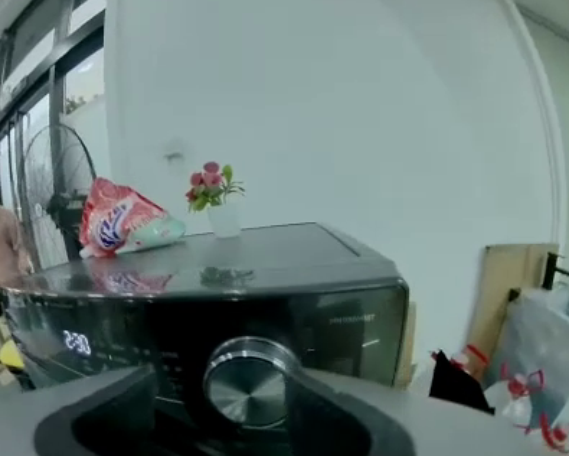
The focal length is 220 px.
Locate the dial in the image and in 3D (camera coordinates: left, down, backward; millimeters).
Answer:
[251, 383], at (15, 94, -112)

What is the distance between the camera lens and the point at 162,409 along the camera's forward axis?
0.13 metres

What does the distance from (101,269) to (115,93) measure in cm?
118.4

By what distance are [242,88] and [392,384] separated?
3.432 feet

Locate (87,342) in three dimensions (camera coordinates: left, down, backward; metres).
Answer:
(0.177, 0.104, -0.128)

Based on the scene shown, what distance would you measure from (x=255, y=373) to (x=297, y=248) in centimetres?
15.2

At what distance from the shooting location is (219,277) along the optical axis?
0.16 metres

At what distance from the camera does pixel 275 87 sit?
0.87m

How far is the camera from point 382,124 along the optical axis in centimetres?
88.1

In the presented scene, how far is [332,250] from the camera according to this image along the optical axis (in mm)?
227

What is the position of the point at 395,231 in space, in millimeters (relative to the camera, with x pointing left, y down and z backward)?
(-462, 6, -920)

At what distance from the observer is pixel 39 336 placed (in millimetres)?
135

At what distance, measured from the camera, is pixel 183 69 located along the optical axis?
0.86 meters

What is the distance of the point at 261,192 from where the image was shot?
0.91m

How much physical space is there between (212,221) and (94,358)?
13.03 inches

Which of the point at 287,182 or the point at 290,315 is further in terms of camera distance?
the point at 287,182

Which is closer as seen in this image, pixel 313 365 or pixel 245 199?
pixel 313 365

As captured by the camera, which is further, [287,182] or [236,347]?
[287,182]
